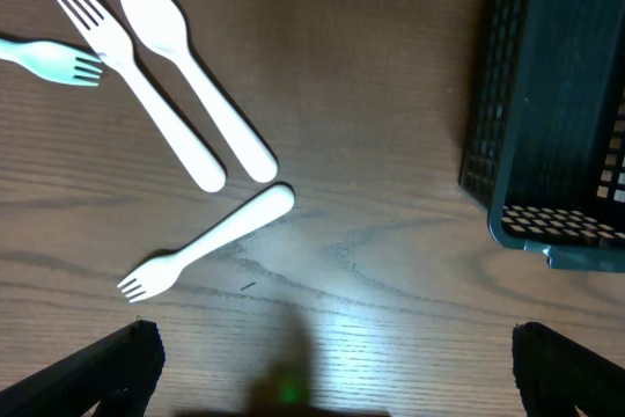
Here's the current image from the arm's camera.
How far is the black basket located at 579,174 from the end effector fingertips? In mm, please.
approx. 289 mm

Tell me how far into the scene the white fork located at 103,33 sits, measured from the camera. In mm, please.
approx. 257 mm

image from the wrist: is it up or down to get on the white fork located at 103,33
up

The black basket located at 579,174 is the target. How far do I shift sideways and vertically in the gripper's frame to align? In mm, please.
198 mm right; 34 mm down

